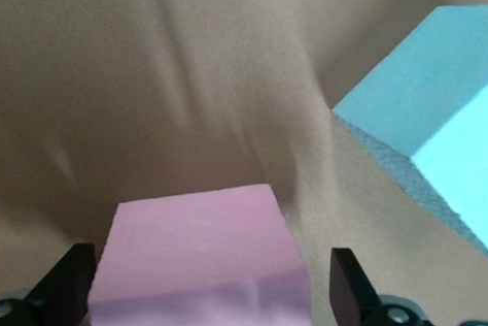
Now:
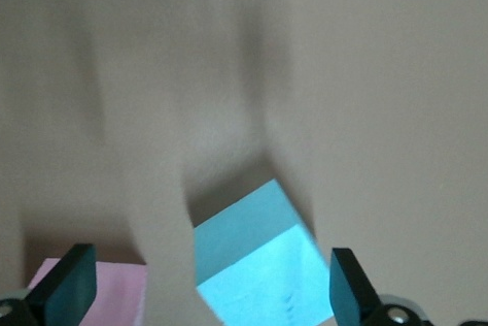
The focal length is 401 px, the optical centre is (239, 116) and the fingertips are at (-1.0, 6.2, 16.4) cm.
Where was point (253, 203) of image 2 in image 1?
[428, 38]
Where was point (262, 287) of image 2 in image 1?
out of view
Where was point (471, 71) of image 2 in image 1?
out of view
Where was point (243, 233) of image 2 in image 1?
[439, 76]
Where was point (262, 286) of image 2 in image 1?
out of view
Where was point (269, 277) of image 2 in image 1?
out of view
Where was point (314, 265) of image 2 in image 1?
out of view
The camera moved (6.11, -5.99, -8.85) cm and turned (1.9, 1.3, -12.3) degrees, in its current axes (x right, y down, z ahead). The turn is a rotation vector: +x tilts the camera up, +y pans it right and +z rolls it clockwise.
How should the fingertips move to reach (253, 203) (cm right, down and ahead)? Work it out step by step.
Match in image 1: (428, 38)
Lens distortion: small
Without the rotation = (428, 38) rotated by (-1.9, -1.3, 12.3) degrees = (427, 93)
Parallax in x = 427 - 253 = 174 px
Pixels from centre = 427 - 239 = 188 px
Depth = (focal length * move right - pixels from centre * move ahead) / parallax = (401 * 6.11 - 188 * (-8.85)) / 174 = (2450.11 - (-1663.8)) / 174 = 4113.91 / 174 = 23.6 cm
Right of the camera = (x - centre x) * depth / focal length = (253 - 239) * 23.6 / 401 = 0.8 cm
Down from the camera = (y - centre y) * depth / focal length = (203 - 116) * 23.6 / 401 = 5.1 cm
From the fingertips = (right, down, depth) - fingertips = (0.8, 5.1, 23.6) - (-1.0, 6.2, 16.4) = (1.8, -1.1, 7.2) cm
Between the fingers? no
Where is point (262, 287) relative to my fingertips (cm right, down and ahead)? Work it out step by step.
Match in image 1: out of view, so can't triangulate
Depth by eye ~ 20.1 cm
Right of the camera = (x - centre x) * depth / focal length = (262 - 239) * 20.1 / 401 = 1.2 cm
Down from the camera = (y - centre y) * depth / focal length = (287 - 116) * 20.1 / 401 = 8.6 cm
From the fingertips = (right, down, depth) - fingertips = (1.2, 8.6, 20.1) - (-1.0, 6.2, 16.4) = (2.2, 2.4, 3.7) cm
Between the fingers? no
